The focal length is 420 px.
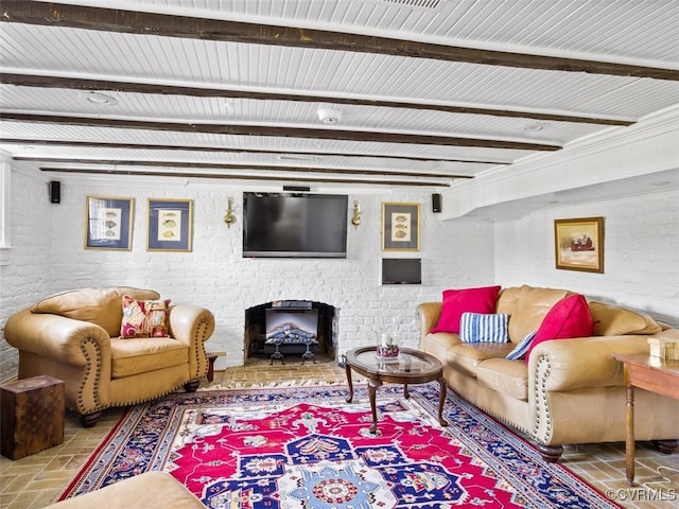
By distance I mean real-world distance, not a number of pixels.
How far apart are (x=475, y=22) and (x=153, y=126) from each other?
209cm

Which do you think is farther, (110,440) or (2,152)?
(2,152)

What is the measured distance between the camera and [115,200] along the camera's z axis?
4.61m

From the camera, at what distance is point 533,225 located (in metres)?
4.79

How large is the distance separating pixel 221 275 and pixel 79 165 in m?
1.76

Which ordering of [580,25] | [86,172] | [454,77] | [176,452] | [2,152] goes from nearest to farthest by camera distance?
1. [580,25]
2. [454,77]
3. [176,452]
4. [2,152]
5. [86,172]

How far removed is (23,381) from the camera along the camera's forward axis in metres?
2.74

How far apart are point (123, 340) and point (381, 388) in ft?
7.45

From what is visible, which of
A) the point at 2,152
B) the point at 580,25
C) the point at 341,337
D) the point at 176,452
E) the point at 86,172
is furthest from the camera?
the point at 341,337

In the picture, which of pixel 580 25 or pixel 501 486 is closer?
pixel 580 25

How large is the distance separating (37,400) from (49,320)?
770 millimetres

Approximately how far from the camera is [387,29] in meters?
1.62

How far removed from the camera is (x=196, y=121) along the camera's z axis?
2.73 meters

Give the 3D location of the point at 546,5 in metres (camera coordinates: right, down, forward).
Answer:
(0.71, -0.86, 1.46)

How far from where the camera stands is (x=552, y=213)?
4.47 metres

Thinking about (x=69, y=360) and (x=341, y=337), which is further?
(x=341, y=337)

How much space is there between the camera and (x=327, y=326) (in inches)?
213

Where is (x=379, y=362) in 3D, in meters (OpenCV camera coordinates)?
(0.30, 0.83, 3.24)

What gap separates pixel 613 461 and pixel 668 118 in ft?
6.78

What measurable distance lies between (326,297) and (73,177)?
3025 millimetres

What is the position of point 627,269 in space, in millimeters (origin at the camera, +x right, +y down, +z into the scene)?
(2413, 129, 3547)

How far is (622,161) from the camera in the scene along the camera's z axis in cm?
277

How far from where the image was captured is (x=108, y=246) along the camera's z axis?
4.59m
